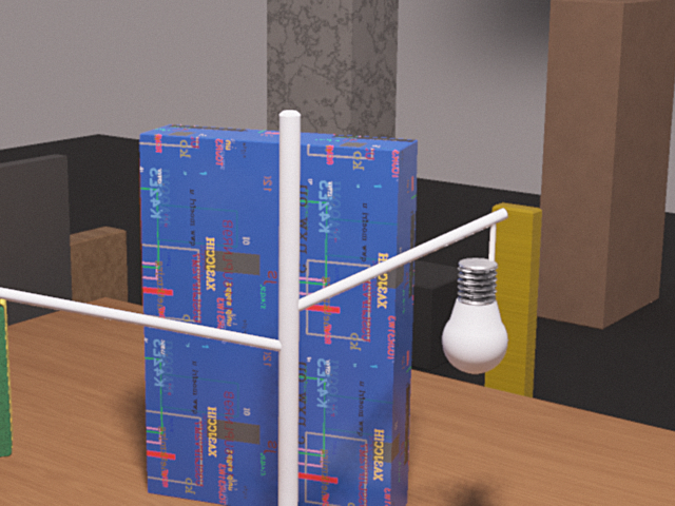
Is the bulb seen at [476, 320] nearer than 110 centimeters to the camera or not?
Yes.
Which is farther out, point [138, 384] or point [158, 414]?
Point [138, 384].
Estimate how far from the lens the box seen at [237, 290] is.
96.1 centimeters.
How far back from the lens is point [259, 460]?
98.7 centimeters.
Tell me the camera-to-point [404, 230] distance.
93.2 centimeters.
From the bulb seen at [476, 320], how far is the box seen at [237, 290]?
19.9 centimeters.
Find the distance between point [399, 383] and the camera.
95.6 centimeters.
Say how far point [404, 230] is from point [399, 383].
11.4 centimeters.
